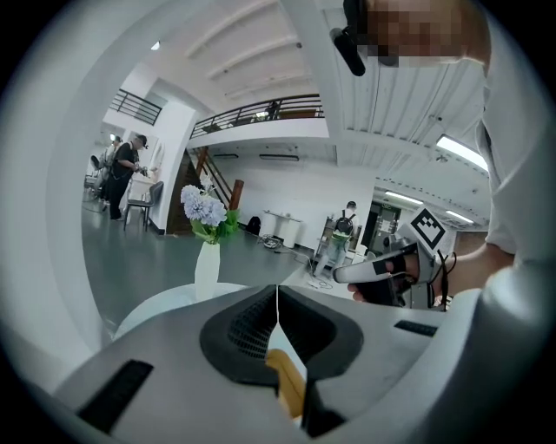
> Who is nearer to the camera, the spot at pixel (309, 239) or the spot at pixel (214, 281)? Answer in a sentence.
The nearer one is the spot at pixel (214, 281).
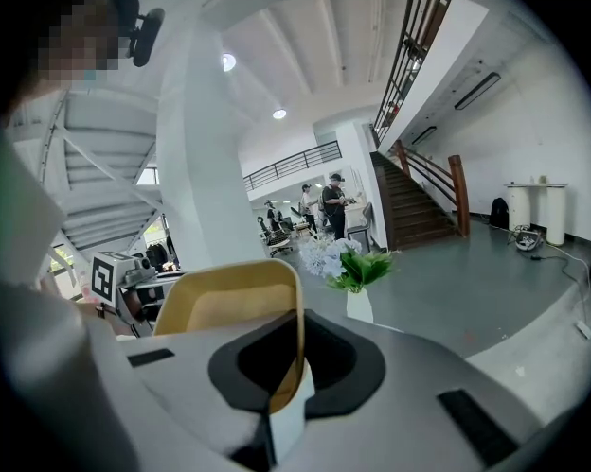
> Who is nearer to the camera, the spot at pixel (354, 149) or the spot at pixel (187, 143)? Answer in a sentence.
The nearer one is the spot at pixel (187, 143).
